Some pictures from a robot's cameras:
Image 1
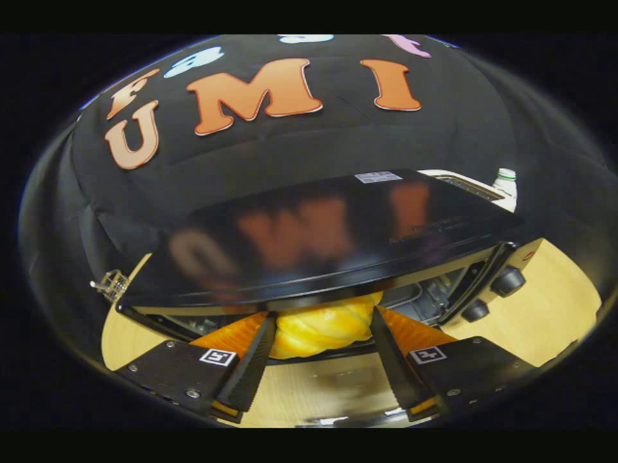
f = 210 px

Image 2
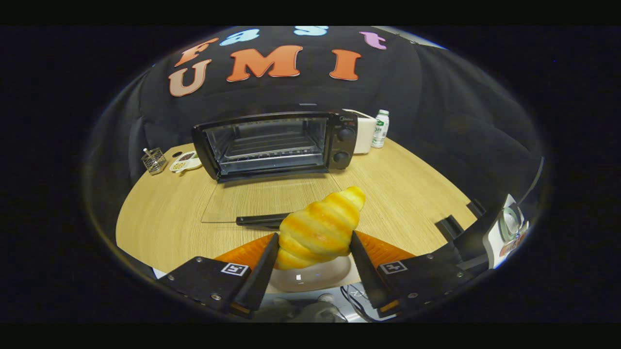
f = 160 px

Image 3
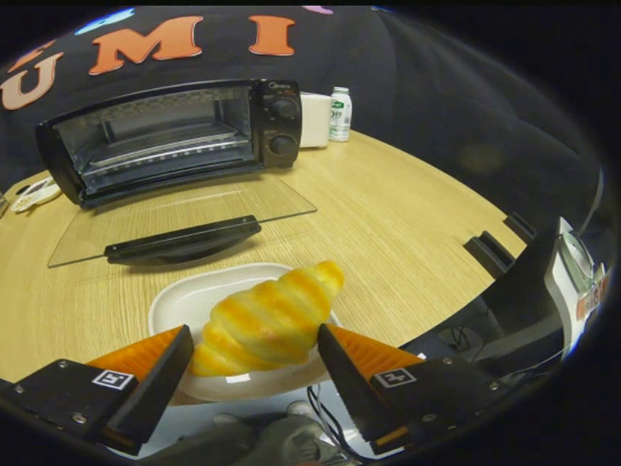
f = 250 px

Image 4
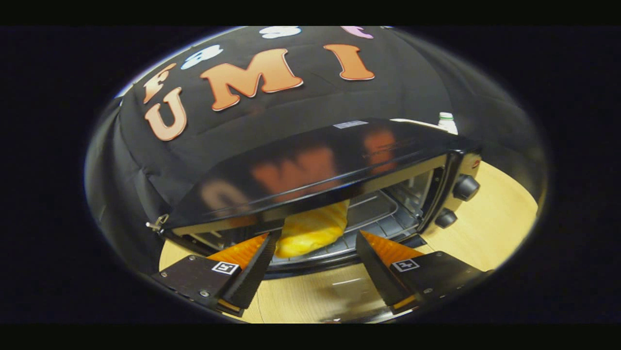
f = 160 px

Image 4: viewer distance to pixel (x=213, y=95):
46.2 centimetres
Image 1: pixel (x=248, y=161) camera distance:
60.3 centimetres
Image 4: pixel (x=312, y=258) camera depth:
20.9 centimetres
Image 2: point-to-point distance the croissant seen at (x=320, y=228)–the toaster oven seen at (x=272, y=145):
37.2 centimetres
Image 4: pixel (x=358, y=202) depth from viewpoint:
25.2 centimetres
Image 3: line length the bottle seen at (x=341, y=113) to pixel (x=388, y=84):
53.8 centimetres
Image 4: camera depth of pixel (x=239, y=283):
6.4 centimetres
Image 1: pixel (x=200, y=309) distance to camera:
11.2 centimetres
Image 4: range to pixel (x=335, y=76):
50.6 centimetres
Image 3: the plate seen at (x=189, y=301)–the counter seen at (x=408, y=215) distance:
33.1 centimetres
